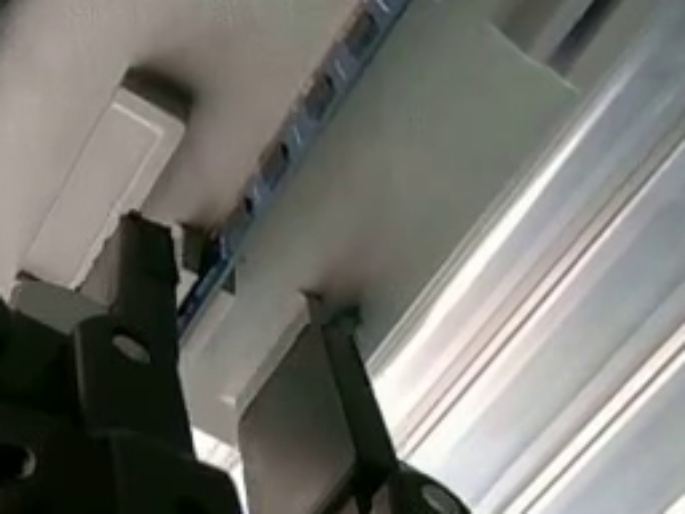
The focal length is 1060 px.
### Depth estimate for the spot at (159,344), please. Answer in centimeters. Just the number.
12.4

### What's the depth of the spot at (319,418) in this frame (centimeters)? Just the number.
14.6

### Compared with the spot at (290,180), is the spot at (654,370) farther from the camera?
Yes.

